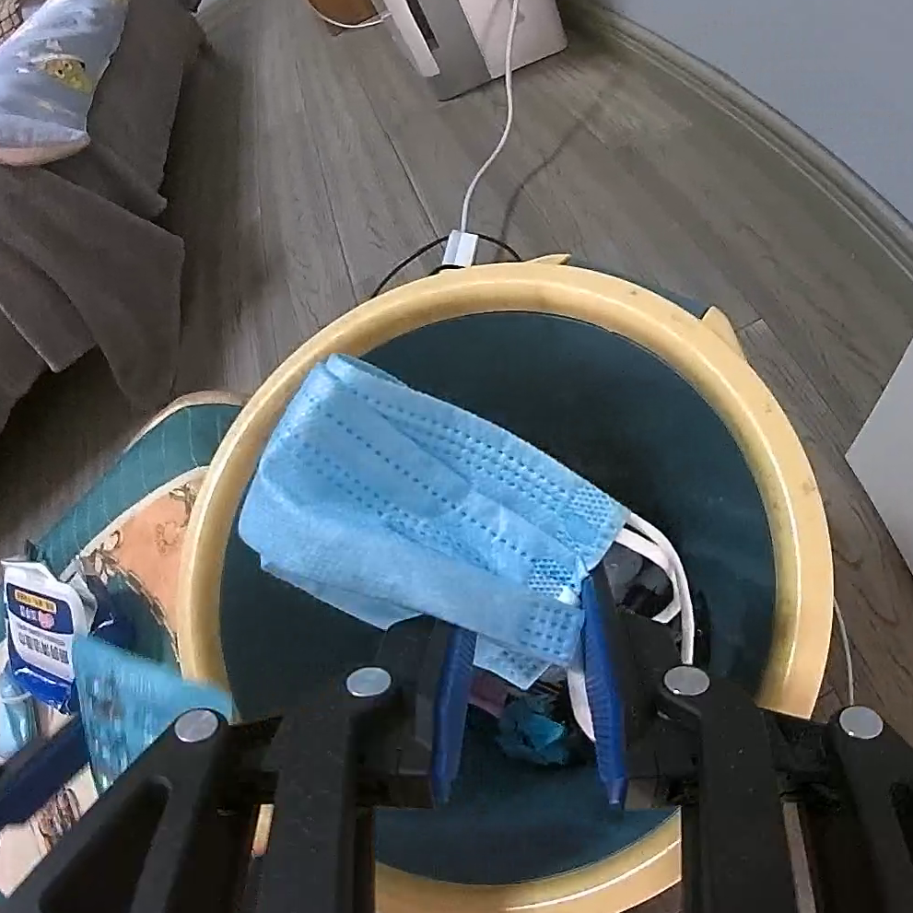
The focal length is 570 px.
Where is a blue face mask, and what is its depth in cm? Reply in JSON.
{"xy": [394, 504], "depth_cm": 10.5}
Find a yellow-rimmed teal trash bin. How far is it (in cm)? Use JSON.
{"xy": [635, 388], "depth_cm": 23.7}
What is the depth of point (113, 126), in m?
0.667
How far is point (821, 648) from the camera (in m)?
0.142
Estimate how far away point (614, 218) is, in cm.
57.5
